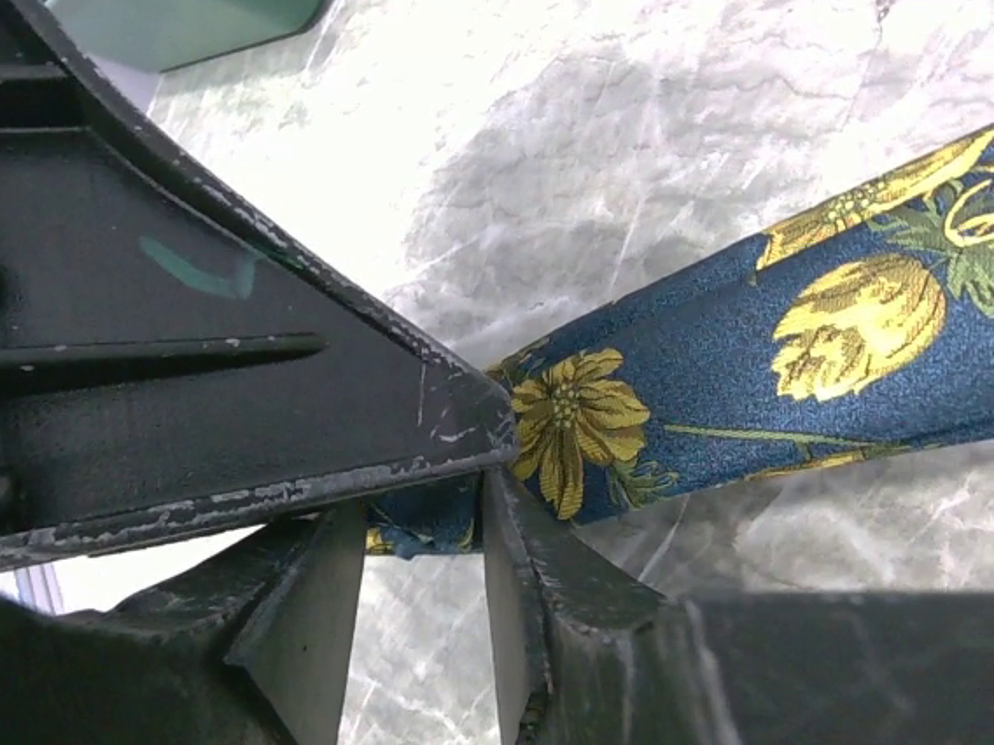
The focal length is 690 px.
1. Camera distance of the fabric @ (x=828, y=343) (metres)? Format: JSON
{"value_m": 0.111}
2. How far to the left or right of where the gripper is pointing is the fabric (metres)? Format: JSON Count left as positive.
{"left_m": -0.067}
